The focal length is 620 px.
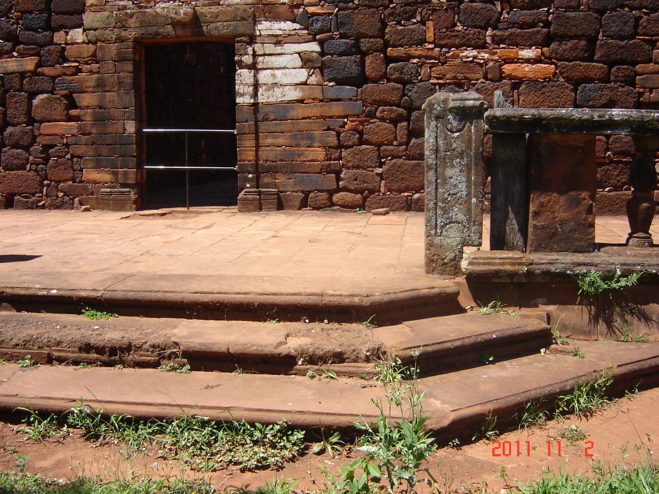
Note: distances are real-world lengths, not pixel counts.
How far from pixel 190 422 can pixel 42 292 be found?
5.01 ft

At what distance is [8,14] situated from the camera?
346 inches

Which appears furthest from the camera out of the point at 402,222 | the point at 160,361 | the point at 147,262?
the point at 402,222

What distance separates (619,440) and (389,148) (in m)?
5.61

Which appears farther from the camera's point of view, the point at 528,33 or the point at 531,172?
the point at 528,33

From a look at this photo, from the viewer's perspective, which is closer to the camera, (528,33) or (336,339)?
(336,339)

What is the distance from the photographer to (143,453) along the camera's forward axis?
270 cm

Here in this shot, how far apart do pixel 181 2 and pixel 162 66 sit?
2.80 meters

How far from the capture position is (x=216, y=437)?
2766 millimetres

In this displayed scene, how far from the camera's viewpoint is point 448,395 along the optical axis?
304 cm

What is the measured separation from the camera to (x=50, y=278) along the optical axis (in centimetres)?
400

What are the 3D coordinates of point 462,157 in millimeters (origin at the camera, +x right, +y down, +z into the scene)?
(853, -576, 4004)

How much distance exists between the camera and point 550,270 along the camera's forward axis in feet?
12.6

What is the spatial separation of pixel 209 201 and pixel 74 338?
21.3 feet

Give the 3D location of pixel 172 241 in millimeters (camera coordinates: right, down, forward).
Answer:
(-1445, -50, 5754)

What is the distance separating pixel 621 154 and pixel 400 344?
19.5ft

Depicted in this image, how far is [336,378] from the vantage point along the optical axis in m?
3.19

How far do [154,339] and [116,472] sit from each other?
95 centimetres

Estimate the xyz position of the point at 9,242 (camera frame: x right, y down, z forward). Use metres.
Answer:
(-2.95, -0.04, 5.75)

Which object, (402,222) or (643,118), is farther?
(402,222)

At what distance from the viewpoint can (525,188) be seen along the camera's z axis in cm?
399

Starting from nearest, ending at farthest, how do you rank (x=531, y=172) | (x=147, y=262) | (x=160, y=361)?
1. (x=160, y=361)
2. (x=531, y=172)
3. (x=147, y=262)

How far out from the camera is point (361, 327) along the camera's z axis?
3.51 meters
